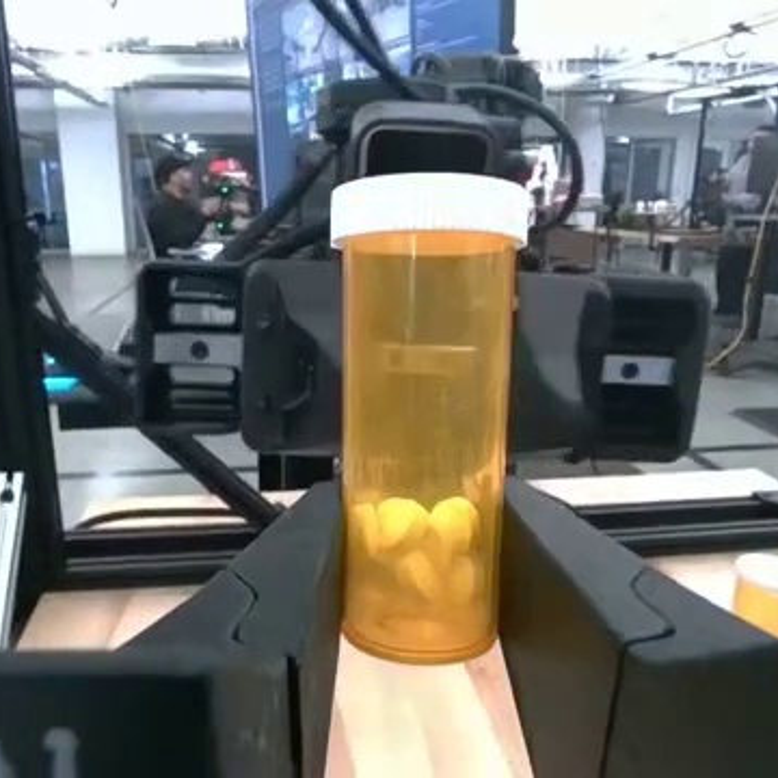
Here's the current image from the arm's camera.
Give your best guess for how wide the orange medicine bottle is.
0.8 inches
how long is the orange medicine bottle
2.4 inches
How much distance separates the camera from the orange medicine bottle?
3.3 inches
